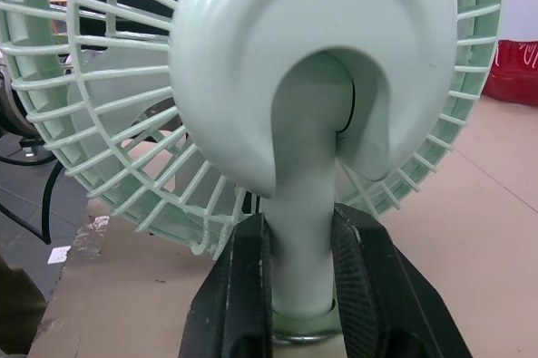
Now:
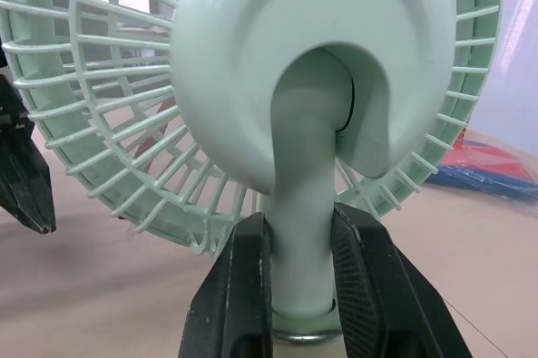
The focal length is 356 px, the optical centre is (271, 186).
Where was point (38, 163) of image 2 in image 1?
hidden
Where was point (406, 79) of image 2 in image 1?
moved
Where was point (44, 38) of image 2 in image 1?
moved
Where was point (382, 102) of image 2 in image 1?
moved
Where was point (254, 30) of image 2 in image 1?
moved
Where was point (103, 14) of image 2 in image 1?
moved
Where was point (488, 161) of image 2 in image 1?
out of view
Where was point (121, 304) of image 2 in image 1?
hidden
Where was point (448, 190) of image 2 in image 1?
out of view
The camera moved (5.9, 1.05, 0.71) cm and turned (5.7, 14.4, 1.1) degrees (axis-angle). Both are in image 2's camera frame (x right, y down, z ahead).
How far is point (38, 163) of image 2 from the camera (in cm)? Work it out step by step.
In image 1: hidden, so can't triangulate
Depth ≈ 21.8 cm
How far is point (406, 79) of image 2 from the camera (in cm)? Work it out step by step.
In image 1: it moved, so can't triangulate
Depth ≈ 6.4 cm
